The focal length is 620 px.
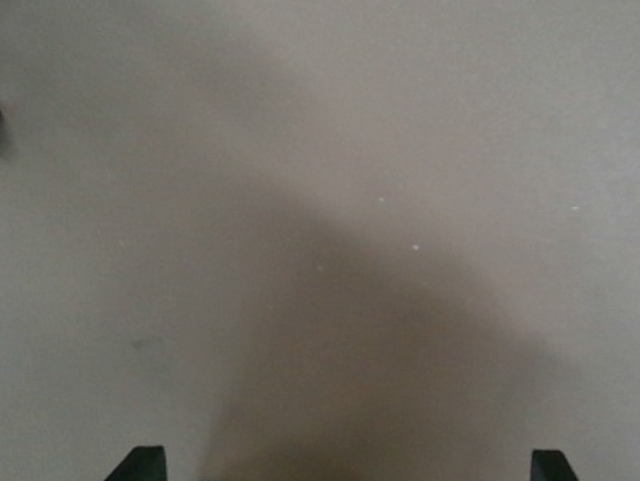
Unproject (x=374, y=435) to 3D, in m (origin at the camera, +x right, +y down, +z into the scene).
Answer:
(0.037, 0.132, 0.414)

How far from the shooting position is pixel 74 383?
0.424m

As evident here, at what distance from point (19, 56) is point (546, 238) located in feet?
1.020

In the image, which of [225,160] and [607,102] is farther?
[225,160]

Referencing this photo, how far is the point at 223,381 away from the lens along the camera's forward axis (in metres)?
0.411

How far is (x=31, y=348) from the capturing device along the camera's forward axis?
0.418 metres

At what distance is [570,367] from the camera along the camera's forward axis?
380 mm

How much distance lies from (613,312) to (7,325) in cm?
38.3

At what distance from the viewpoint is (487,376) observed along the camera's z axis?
1.275 ft

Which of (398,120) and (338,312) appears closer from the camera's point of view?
(398,120)

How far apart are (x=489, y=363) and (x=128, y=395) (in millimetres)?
239

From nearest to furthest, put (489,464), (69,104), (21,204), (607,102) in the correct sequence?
(607,102) → (69,104) → (21,204) → (489,464)

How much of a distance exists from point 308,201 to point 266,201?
24 mm

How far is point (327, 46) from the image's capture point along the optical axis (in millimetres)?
331

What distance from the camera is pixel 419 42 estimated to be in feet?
1.064

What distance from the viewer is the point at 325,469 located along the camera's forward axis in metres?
0.428

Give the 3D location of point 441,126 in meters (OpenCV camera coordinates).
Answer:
(0.068, -0.063, 0.338)

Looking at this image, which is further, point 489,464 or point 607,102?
point 489,464

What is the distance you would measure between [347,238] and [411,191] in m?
0.047

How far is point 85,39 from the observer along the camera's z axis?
345mm

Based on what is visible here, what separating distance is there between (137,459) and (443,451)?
31.2 centimetres

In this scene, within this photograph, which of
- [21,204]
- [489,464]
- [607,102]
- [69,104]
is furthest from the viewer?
[489,464]

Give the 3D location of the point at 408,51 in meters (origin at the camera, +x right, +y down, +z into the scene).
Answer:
(0.047, -0.100, 0.327)
